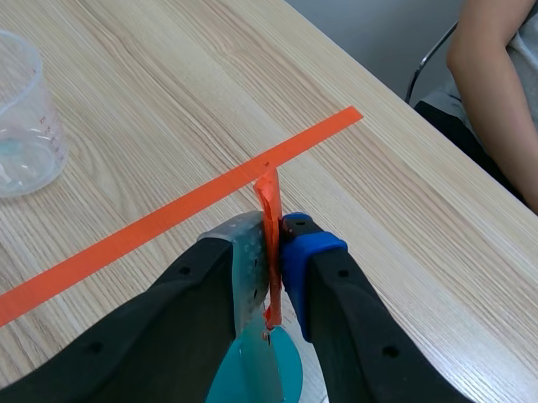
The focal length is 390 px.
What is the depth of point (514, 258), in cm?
36.9
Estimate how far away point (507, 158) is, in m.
0.578
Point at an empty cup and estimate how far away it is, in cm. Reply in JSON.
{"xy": [17, 120], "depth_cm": 23.3}
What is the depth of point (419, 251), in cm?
34.8
